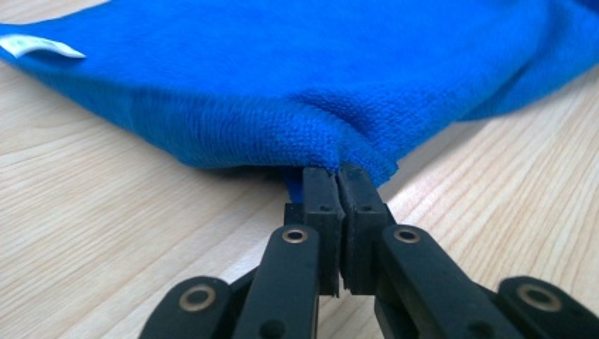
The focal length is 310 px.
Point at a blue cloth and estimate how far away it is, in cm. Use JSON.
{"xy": [379, 57], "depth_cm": 18.4}
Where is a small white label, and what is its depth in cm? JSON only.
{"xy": [19, 44], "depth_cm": 16.1}
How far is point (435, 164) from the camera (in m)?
0.147
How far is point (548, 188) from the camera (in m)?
0.142
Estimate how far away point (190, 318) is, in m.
0.052
